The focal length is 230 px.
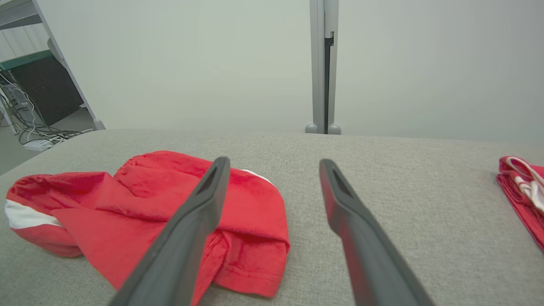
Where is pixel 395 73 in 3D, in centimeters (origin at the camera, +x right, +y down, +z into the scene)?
(32.6, -20.9, 58.5)

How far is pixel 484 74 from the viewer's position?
52.3 cm

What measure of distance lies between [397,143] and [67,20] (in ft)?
3.777

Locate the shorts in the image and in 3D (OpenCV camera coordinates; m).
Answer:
(157, 206), at (-0.114, 0.053, 0.227)

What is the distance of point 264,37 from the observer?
0.638 meters

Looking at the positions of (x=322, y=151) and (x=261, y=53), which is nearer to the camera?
(x=322, y=151)

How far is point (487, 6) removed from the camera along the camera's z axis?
458 millimetres

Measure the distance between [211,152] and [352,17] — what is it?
47.5cm

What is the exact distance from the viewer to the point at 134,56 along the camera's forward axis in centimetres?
80.4

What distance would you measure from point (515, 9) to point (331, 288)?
687 mm

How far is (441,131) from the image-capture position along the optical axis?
623 mm

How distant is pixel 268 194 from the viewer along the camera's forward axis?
0.240m

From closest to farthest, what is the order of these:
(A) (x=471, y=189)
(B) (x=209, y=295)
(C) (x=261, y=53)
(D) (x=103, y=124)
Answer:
(B) (x=209, y=295) → (A) (x=471, y=189) → (C) (x=261, y=53) → (D) (x=103, y=124)

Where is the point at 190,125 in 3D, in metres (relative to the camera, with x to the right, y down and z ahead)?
(-0.315, -0.106, 0.891)

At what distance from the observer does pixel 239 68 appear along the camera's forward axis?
709mm

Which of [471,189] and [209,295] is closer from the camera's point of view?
[209,295]

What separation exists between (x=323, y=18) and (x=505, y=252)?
1.918 feet

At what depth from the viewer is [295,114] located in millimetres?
731
